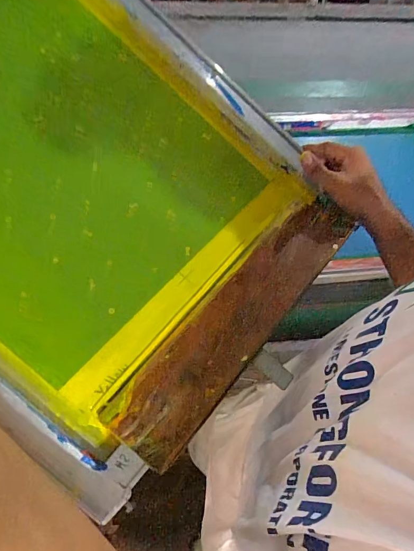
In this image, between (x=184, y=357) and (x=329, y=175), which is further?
(x=329, y=175)

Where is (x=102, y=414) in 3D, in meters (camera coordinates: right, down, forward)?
(-0.113, 0.155, 0.380)

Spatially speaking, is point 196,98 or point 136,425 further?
point 196,98

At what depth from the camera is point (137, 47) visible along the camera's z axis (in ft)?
1.886

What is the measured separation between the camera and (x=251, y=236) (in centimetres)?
50.6

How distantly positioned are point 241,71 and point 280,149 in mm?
1072

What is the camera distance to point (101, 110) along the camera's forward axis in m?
0.533

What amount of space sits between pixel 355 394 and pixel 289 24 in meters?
1.431

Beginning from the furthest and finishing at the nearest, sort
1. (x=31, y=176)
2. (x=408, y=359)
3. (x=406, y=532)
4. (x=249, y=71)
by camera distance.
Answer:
(x=249, y=71)
(x=31, y=176)
(x=408, y=359)
(x=406, y=532)

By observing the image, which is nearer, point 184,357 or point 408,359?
point 408,359

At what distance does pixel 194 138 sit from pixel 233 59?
1.053 m

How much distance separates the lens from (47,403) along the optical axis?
38.9cm

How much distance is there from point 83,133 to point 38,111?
54 mm

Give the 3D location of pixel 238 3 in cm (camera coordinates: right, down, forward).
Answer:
(11.3, -87.0, 132.9)

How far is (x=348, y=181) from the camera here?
502 mm

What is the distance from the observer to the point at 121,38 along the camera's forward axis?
1.893 feet

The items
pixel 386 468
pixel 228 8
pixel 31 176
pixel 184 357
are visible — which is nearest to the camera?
pixel 386 468

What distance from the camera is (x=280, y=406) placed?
39.3cm

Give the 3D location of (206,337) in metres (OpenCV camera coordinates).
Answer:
(0.000, 0.076, 0.409)

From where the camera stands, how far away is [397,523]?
158 mm

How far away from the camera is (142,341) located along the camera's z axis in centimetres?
43.4

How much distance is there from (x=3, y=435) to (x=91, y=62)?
0.494 meters

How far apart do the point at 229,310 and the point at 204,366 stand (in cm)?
8.0
